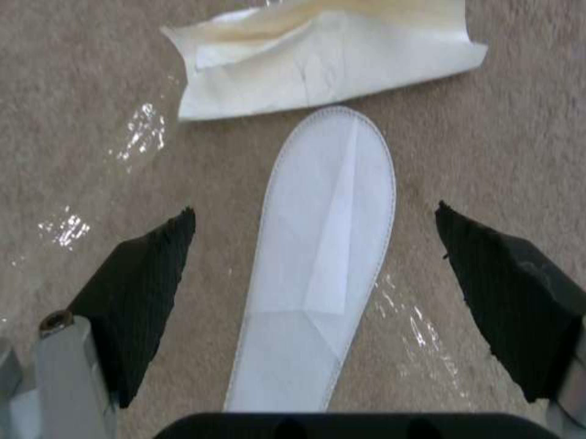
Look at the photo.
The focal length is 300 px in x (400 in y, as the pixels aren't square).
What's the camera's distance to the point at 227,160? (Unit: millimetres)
It's about 278 millimetres away.
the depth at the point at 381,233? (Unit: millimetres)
Estimated at 249 millimetres.
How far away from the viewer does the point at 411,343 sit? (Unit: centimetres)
Somewhere near 25.5 centimetres.
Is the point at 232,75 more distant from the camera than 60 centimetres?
No.
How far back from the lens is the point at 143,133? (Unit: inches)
11.4 inches or so.
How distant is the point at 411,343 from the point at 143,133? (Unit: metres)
Looks like 0.289 metres.
